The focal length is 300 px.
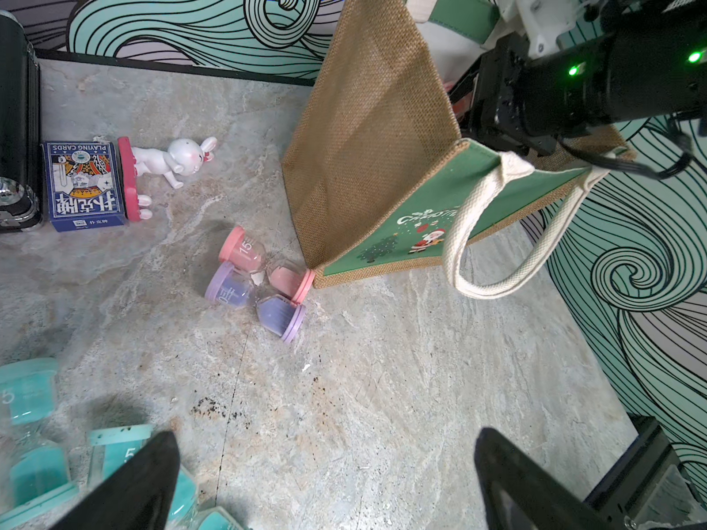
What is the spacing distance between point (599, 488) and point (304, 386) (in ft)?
1.532

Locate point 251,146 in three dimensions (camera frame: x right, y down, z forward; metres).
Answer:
(-0.147, -0.156, 0.411)

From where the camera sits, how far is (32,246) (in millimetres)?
251

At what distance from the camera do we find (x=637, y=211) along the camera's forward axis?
0.569m

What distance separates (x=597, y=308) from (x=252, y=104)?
0.729 metres

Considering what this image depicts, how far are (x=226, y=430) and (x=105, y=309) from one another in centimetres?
15.8

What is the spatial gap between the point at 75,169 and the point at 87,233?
0.062m

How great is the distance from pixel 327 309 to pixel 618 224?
571mm

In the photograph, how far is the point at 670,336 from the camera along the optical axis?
560 mm

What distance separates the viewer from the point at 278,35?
0.467 meters

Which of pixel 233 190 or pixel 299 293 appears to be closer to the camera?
pixel 299 293

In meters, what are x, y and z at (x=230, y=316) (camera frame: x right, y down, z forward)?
(-0.136, 0.053, 0.313)

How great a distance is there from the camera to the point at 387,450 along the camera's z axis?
1.106 feet

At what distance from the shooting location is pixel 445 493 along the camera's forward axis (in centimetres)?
34.9

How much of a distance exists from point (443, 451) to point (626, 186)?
0.543 m

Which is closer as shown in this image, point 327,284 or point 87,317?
point 87,317

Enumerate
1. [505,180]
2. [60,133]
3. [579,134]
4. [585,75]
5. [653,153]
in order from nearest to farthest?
[505,180]
[585,75]
[579,134]
[60,133]
[653,153]

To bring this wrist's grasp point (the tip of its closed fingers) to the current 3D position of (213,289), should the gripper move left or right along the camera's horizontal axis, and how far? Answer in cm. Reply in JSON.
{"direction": "left", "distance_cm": 13.1}

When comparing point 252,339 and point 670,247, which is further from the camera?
point 670,247

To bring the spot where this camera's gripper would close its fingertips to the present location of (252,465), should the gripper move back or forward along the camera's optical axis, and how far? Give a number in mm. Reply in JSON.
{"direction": "forward", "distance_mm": 176}

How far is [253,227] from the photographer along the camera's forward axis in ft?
1.200

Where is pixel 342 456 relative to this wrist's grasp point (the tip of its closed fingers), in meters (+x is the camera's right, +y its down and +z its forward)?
(-0.004, 0.138, 0.218)

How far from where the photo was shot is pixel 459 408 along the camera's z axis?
0.404 m

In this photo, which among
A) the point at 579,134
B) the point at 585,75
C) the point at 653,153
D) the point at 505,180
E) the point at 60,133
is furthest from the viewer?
the point at 653,153

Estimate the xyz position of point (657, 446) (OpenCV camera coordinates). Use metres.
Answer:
(0.515, 0.292, 0.555)

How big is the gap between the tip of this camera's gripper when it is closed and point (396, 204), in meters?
0.183

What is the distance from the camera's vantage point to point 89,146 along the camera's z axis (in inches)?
11.45
